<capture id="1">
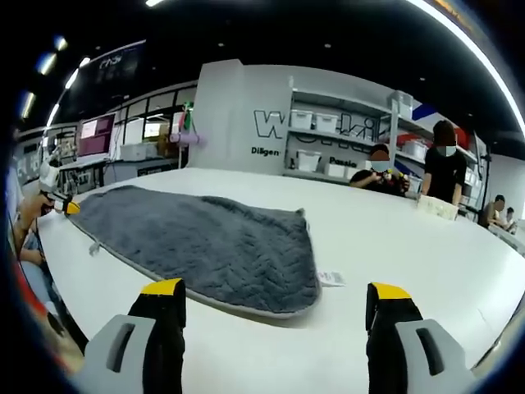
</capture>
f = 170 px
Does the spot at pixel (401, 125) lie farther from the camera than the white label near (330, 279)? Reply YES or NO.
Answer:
YES
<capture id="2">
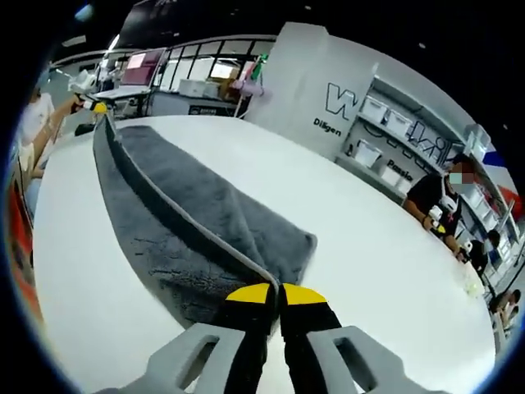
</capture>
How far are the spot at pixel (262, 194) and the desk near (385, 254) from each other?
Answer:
1.1 ft
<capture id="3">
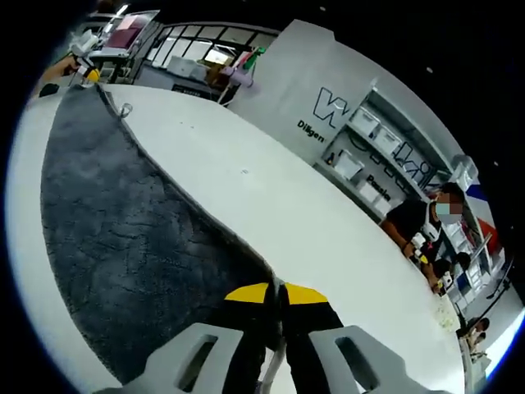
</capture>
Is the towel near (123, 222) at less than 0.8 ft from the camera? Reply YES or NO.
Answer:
YES
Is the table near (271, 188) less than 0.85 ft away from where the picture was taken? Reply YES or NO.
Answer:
NO
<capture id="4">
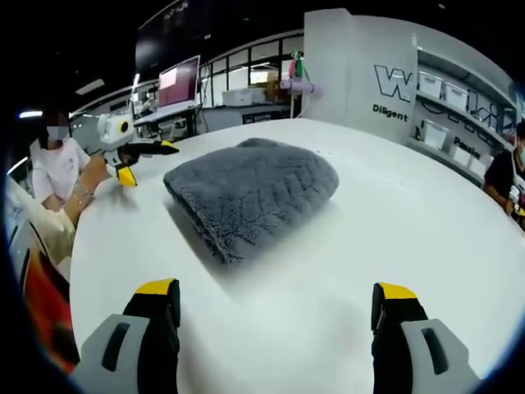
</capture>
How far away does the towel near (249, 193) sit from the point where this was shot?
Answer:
0.5 ft
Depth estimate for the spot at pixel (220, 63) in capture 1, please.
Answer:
7.5 ft
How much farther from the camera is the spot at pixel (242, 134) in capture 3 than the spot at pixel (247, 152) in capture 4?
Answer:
1.2 ft
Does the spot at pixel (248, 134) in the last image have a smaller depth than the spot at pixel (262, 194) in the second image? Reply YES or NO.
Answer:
NO
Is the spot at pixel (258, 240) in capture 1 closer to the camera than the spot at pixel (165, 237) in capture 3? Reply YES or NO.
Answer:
NO
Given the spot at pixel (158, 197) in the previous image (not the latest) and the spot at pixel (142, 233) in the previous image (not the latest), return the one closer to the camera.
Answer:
the spot at pixel (142, 233) in the previous image (not the latest)
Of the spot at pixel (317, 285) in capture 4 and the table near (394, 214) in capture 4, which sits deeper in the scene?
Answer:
the table near (394, 214) in capture 4
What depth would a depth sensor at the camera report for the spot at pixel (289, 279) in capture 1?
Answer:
0.6 ft
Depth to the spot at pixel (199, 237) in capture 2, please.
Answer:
0.6 ft
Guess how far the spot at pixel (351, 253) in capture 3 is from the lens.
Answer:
1.1 ft
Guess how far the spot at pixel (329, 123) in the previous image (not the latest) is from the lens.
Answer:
7.3 ft
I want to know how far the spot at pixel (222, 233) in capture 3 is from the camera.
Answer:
0.6 ft
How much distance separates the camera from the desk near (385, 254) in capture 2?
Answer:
1.1 ft
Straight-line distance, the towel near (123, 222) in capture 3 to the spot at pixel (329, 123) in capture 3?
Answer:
8.6 ft
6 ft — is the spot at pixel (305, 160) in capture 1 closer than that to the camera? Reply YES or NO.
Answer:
NO
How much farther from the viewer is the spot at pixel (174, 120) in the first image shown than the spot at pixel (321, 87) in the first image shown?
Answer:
3.1 ft
